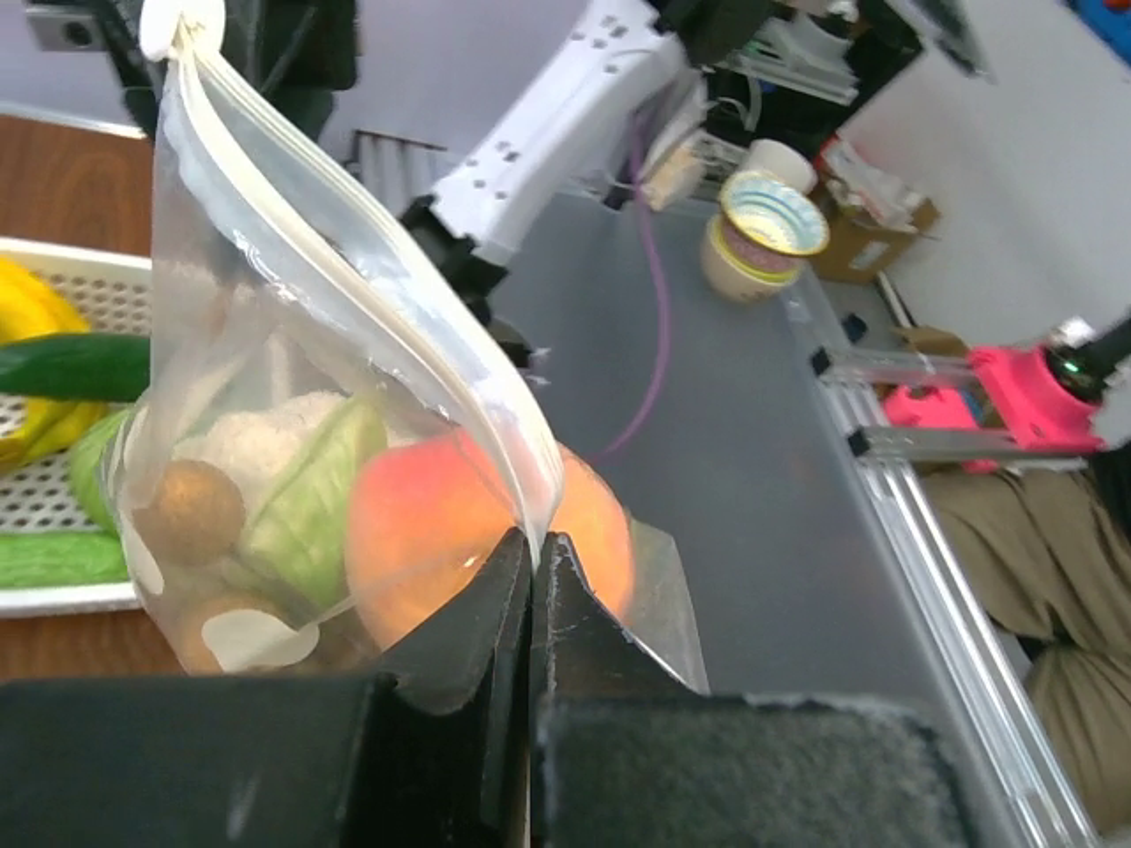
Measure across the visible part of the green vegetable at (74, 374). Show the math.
Real span ≈ 3.8 cm
Endpoints: (73, 400), (76, 335)
Span in the image = sqrt((76 - 73)^2 + (400 - 335)^2) = 65 px
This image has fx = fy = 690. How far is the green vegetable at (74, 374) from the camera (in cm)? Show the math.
Depth = focal length * real span / span in the image = 690 * 3.8 / 65 = 40.3 cm
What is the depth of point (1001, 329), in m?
2.266
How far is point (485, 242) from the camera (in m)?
0.490
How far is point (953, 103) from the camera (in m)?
2.384
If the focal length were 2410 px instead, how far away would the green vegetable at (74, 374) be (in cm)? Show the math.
Depth = focal length * real span / span in the image = 2410 * 3.8 / 65 = 140.9 cm
